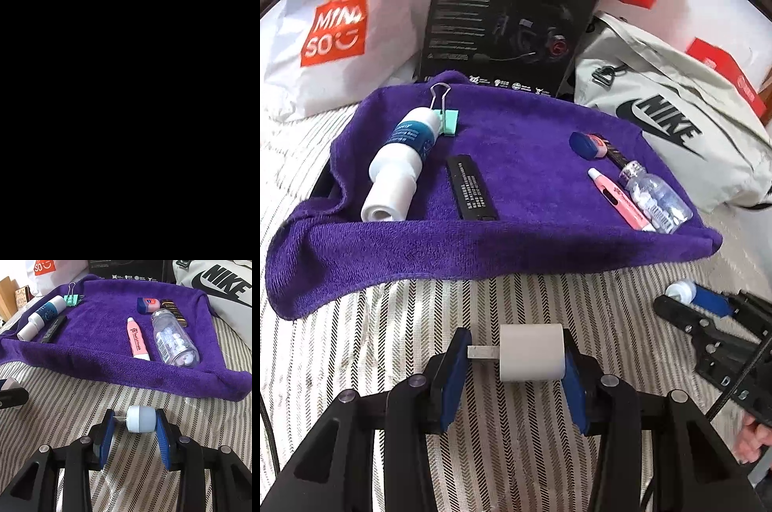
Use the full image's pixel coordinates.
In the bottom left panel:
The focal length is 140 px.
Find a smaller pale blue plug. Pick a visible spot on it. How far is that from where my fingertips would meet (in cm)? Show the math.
Where the fingertips would meet: at (136, 416), depth ~ 12.9 cm
Smaller pale blue plug: at (141, 419), depth ~ 10.4 cm
Forward = object depth - fingertip depth = 10.4 - 12.9 = -2.5 cm
Right of the fingertips ~ 0.4 cm
Down from the fingertips ~ -0.5 cm
Straight-line distance = sqrt(forward**2 + right**2 + down**2) = sqrt((-2.5)**2 + 0.4**2 + (-0.5)**2) = 2.6 cm
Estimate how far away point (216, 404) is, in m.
0.125
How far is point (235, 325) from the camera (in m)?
0.177
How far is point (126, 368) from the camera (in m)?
0.116
